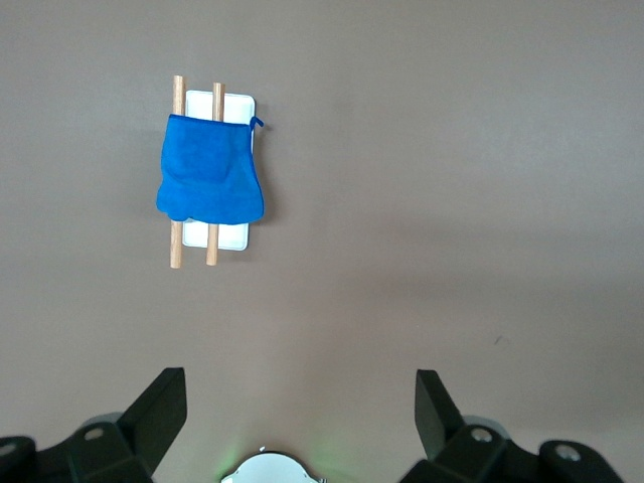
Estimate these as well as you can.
- Please estimate how far pixel (505,125) lies from pixel (496,43). Give it in cm.
- 12.2 centimetres
- What's the camera depth reading for pixel (505,125)? Give it in cm.
- 61.2 centimetres
- How far are pixel (109,371) and pixel (50,299) from each other? Give it in cm.
- 15.8 centimetres
- Pick the nearer of pixel (385,408) and pixel (496,43).
- Pixel (496,43)
